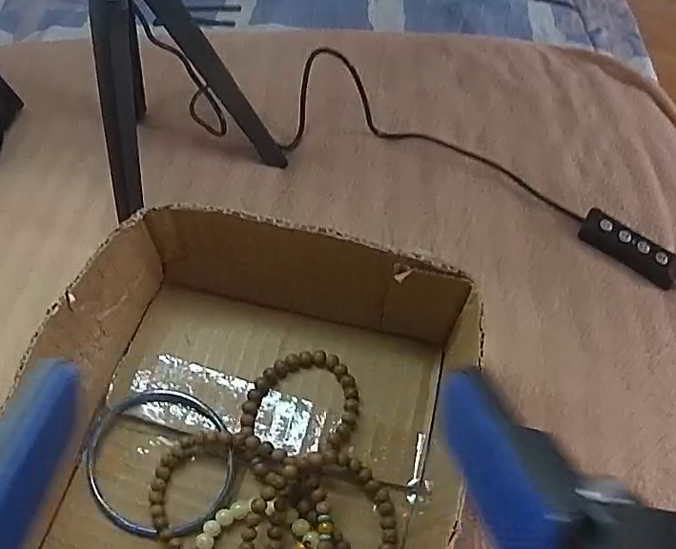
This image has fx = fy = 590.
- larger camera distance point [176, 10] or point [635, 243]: point [635, 243]
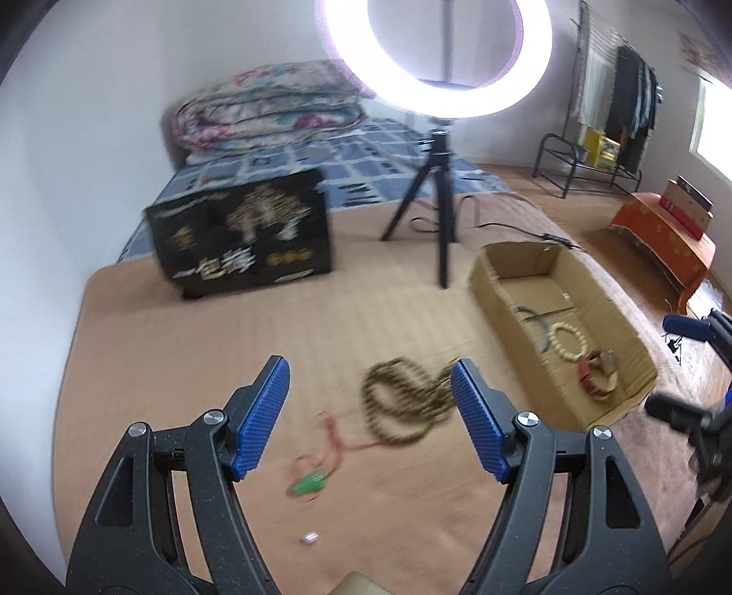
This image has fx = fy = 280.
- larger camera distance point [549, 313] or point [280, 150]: point [280, 150]
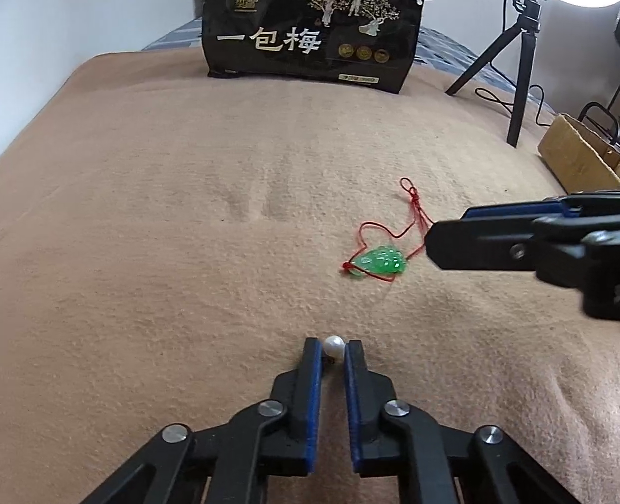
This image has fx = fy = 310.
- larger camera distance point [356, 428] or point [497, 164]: point [497, 164]
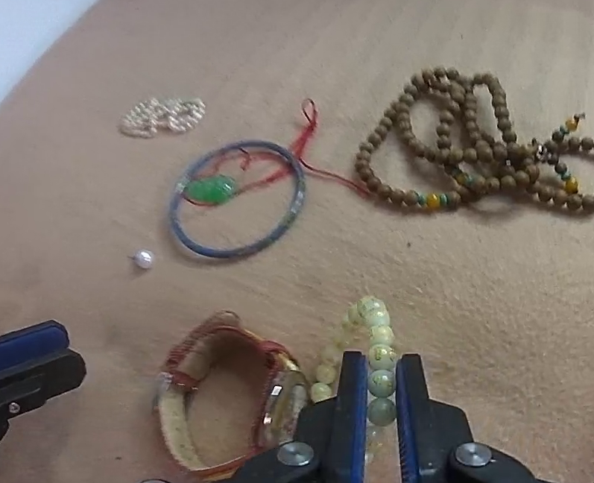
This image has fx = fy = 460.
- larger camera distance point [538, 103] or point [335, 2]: point [335, 2]
